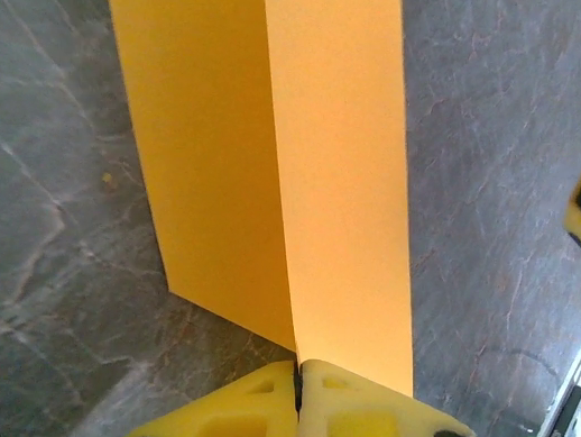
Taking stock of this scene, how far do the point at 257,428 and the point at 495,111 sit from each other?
0.680ft

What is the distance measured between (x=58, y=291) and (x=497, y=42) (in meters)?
0.222

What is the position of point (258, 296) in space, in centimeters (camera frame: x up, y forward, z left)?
(-1.5, 8.4, 0.6)

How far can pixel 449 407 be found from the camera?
0.220 metres

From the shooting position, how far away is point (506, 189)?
0.244m

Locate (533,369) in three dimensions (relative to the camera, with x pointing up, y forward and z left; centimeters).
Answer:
(-11.2, 32.2, -18.2)

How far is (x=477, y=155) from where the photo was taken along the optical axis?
0.212 metres

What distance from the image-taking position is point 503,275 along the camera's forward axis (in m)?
0.254

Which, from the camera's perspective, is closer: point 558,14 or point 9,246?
point 9,246

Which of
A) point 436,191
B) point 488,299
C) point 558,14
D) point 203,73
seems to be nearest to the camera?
point 203,73

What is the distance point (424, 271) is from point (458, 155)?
0.182ft

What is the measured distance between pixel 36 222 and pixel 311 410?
59mm

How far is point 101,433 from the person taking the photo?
94 millimetres

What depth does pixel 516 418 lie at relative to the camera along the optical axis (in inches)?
12.08

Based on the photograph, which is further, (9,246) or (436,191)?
(436,191)

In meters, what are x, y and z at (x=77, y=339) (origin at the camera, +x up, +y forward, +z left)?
(-0.024, 0.088, 0.042)

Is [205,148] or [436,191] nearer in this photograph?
[205,148]

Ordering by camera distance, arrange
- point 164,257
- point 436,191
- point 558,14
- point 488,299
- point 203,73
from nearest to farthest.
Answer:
point 203,73 < point 164,257 < point 436,191 < point 488,299 < point 558,14

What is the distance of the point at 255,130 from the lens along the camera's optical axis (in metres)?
0.073

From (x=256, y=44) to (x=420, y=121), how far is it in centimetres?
11.8

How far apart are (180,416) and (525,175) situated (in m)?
0.260

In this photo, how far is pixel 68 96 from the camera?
0.083 meters

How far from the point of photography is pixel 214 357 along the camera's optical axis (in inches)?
4.43
